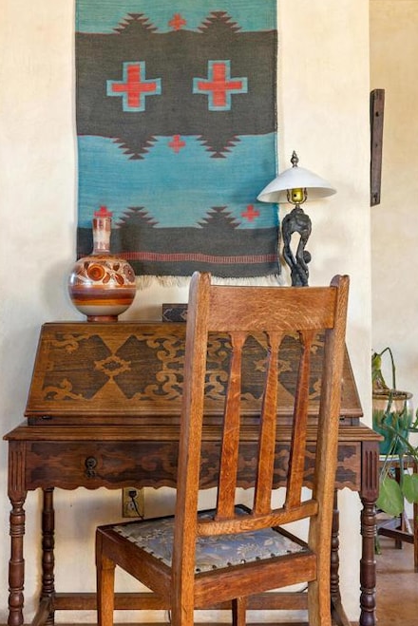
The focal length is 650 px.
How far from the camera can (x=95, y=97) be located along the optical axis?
223cm

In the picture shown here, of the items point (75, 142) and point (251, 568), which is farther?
point (75, 142)

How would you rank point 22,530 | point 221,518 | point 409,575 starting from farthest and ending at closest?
point 409,575 → point 22,530 → point 221,518

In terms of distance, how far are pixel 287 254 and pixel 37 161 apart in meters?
0.91

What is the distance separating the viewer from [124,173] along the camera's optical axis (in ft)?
7.33

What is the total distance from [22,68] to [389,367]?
2.21 m

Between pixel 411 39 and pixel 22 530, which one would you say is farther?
pixel 411 39

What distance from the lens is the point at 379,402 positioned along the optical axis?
2807 mm

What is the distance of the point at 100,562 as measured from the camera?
5.56ft

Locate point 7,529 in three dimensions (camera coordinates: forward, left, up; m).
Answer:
(2.20, 0.69, -0.73)

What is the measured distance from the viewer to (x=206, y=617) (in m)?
2.26

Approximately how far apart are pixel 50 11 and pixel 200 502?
179cm

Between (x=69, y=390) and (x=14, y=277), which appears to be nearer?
(x=69, y=390)

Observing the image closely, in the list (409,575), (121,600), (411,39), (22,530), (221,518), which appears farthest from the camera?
(411,39)

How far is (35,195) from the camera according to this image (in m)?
2.21

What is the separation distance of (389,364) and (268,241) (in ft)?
4.50

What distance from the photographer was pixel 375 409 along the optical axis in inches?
110

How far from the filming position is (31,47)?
221cm

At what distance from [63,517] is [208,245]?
1.07 meters

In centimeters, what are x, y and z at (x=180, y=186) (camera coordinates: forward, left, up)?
(225, 10, 44)

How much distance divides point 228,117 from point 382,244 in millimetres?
1383

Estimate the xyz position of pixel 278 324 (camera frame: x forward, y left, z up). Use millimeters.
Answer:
(1399, -148, -24)

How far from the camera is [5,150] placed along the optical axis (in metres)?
2.20
